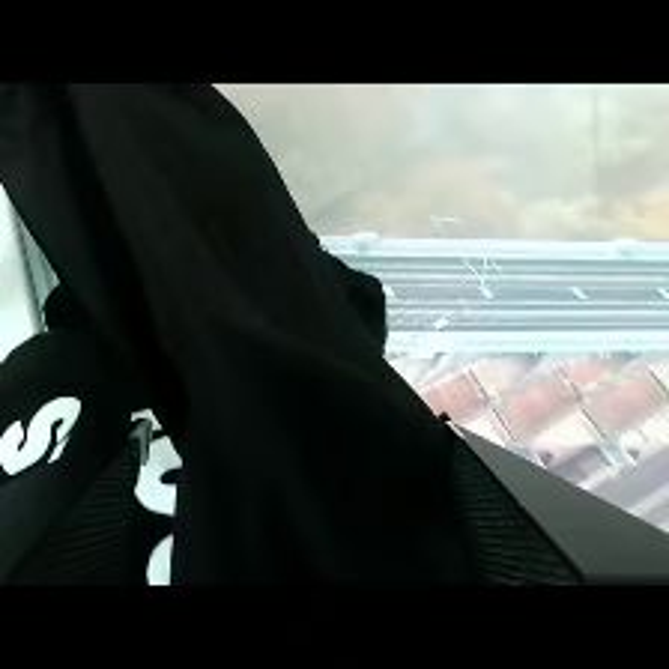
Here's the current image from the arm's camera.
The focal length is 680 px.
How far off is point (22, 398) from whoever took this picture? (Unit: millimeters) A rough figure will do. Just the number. 547
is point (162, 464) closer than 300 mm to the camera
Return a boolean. False
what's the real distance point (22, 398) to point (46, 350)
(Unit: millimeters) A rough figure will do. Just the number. 47
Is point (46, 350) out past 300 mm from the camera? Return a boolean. True
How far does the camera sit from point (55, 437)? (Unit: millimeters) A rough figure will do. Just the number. 517
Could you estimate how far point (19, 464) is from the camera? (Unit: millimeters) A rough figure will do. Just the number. 522
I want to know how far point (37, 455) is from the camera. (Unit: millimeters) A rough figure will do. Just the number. 518
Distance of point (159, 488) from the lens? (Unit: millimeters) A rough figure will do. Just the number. 461
